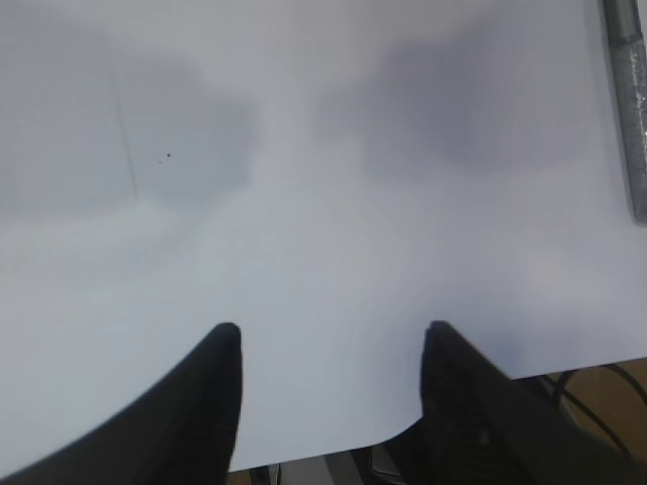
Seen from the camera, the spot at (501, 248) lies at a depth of 255 mm.
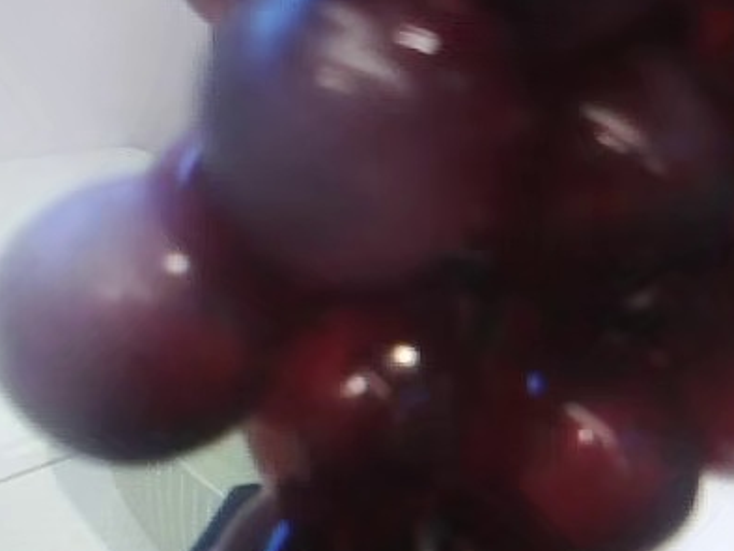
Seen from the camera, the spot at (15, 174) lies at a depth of 1055 mm.
